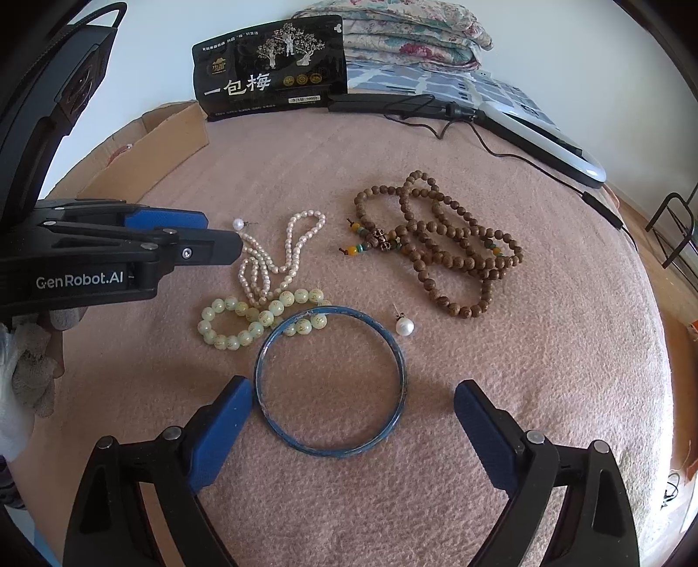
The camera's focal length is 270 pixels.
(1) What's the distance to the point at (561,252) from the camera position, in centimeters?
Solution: About 16.7 centimeters.
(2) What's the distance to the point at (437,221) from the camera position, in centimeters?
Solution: About 17.7 centimeters.
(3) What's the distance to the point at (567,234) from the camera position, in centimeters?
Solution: About 18.1 centimeters.
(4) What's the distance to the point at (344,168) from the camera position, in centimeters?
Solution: About 21.3 centimeters.
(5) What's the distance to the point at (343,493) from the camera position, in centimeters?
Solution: About 9.3 centimeters.
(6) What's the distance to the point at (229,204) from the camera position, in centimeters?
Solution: About 18.8 centimeters.
